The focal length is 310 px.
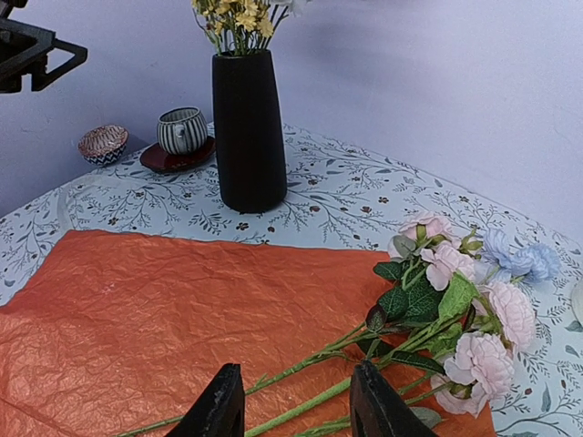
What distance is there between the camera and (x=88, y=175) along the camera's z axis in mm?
547

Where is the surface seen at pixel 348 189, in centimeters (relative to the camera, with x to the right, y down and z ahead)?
(8.7, -4.3, 48.0)

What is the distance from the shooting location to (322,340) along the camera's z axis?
0.27m

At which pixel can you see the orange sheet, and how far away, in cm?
[137, 309], 29.1 cm

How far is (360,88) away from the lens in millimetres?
548

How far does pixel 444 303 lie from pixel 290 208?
25.4 cm

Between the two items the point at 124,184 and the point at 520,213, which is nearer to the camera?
the point at 520,213

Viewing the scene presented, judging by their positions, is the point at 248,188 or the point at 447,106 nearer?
the point at 248,188

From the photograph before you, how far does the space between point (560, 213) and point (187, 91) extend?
85.3 centimetres

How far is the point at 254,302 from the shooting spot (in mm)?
308

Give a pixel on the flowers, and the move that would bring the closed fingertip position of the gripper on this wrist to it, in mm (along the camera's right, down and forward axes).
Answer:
(414, 305), offset (111, 29, 169)

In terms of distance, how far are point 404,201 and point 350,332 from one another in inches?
10.61

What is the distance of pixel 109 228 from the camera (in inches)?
15.94

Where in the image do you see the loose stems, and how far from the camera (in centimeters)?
(306, 362), 23.1 centimeters

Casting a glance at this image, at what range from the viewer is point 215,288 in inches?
12.61

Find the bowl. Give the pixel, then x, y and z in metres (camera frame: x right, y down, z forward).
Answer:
(102, 143), at (-0.406, -0.157, 0.563)

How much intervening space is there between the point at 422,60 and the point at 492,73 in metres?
0.12

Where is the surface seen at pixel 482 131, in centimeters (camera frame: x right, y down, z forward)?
(30.6, -13.8, 42.4)

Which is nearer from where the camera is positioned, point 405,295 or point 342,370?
point 342,370

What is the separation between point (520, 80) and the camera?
1.120ft

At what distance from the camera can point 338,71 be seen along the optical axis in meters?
0.56
